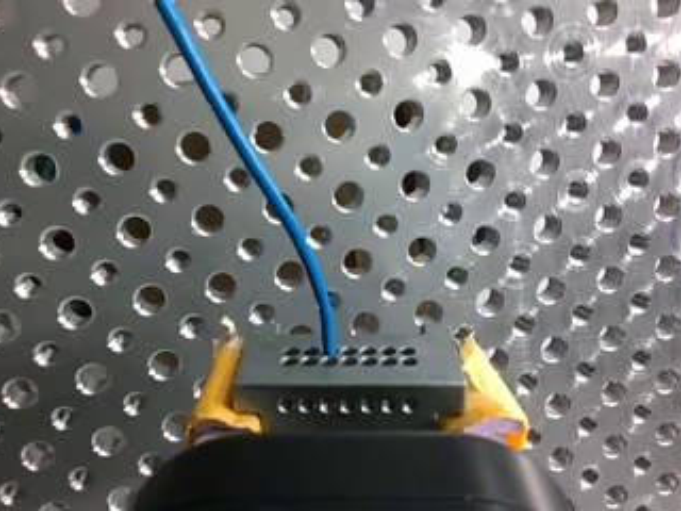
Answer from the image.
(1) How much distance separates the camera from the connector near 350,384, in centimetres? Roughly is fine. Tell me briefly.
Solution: The camera is separated from the connector near 350,384 by 12 cm.
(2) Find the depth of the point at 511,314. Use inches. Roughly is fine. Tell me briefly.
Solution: The point at 511,314 has a depth from the camera of 8 in.
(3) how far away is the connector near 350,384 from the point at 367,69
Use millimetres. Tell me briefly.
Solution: distance from the point at 367,69 to the connector near 350,384 is roughly 96 mm
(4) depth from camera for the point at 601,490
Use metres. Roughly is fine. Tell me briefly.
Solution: Measured from the camera, the point at 601,490 is 0.22 m away.
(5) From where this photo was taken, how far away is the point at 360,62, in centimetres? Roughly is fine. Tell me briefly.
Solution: From the viewpoint of this photo, the point at 360,62 is 18 cm away.
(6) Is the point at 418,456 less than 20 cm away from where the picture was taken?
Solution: yes
